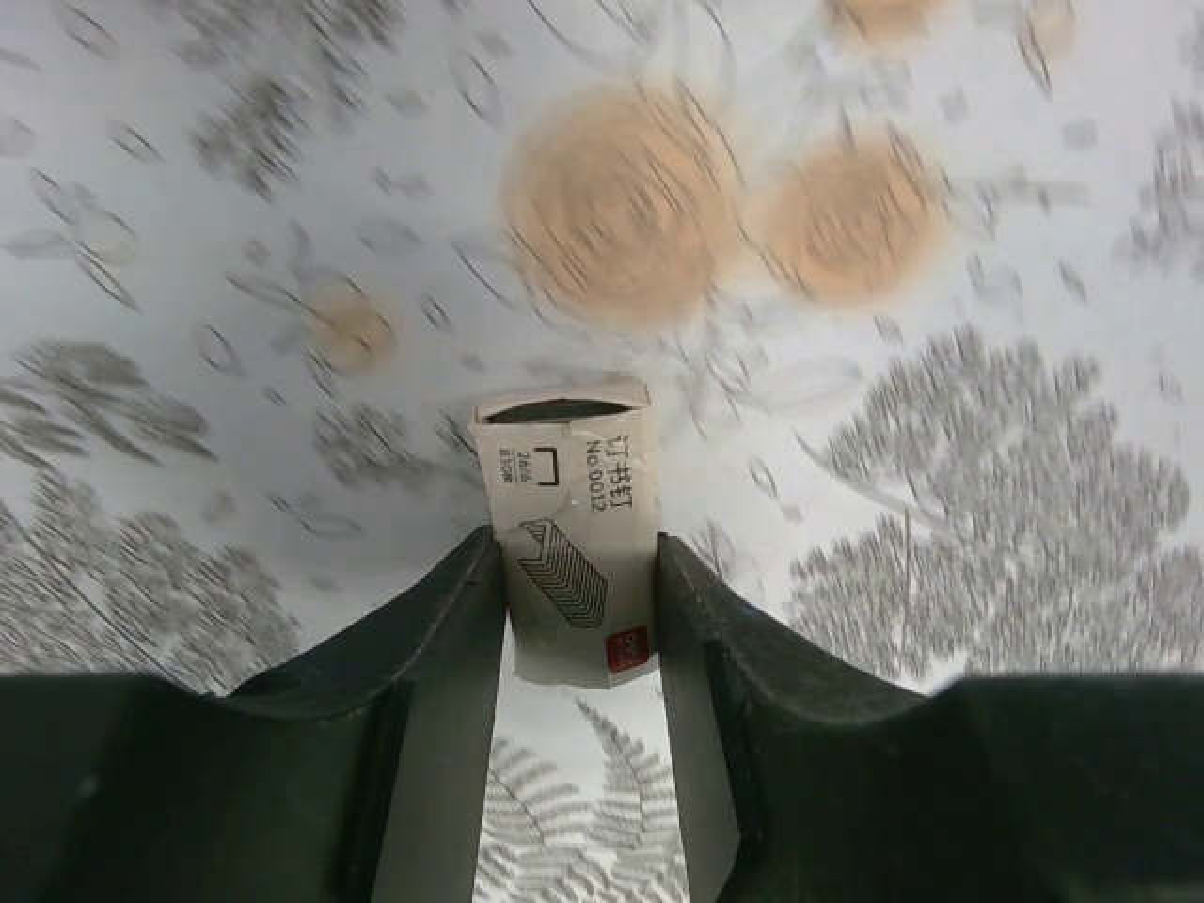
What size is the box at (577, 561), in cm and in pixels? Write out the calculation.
Physical size: about 5.6 cm
Edge pixels: (558, 390), (591, 688)
Size in the image = sqrt((591 - 558)^2 + (688 - 390)^2) = 300 px
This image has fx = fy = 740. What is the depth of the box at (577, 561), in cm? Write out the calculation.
Distance from the camera = focal length * physical size / size in the image = 740 * 5.6 / 300 = 13.8 cm
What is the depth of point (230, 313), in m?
0.125
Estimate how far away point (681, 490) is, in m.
0.150
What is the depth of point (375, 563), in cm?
15.0
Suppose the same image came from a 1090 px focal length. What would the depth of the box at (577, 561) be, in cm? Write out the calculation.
Distance from the camera = focal length * physical size / size in the image = 1090 * 5.6 / 300 = 20.3 cm
